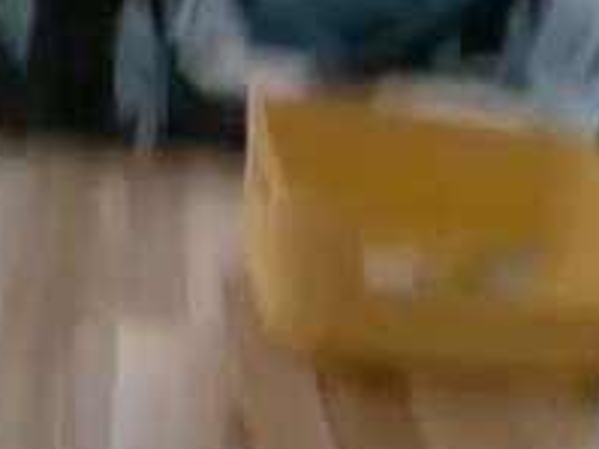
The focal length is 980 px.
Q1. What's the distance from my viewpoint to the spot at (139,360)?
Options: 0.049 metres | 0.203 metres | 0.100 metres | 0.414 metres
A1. 0.414 metres

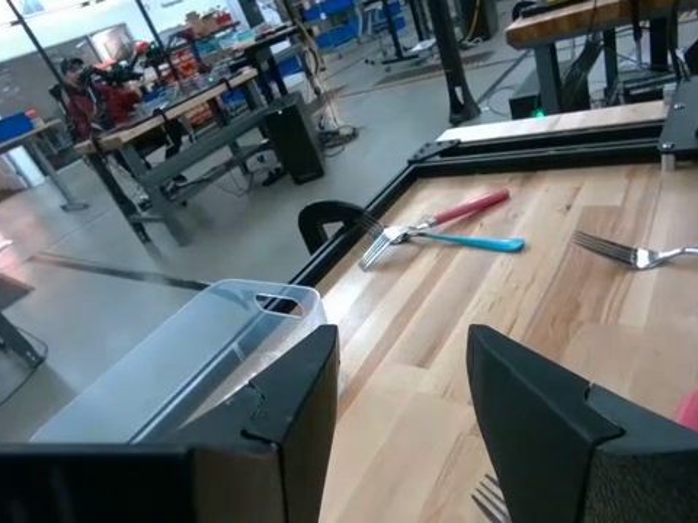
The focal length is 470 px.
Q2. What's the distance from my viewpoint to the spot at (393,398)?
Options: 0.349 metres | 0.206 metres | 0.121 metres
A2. 0.349 metres

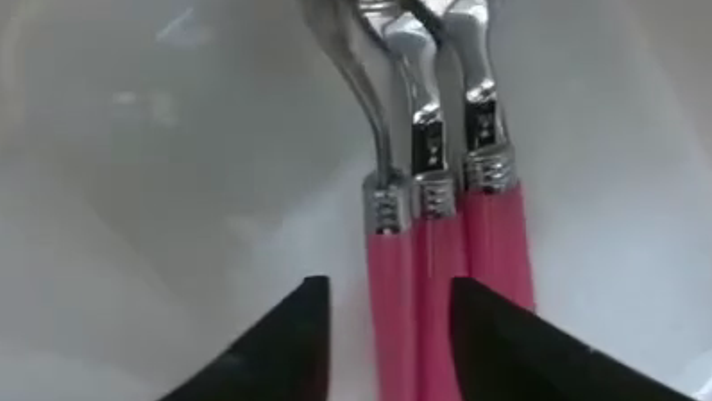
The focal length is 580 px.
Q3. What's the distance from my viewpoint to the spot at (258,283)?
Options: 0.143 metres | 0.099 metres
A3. 0.143 metres

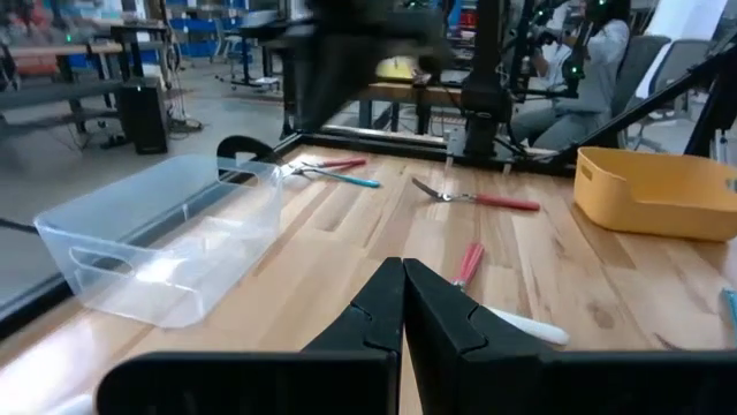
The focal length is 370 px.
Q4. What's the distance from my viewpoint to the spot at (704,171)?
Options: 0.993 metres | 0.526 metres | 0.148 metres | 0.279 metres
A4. 0.526 metres

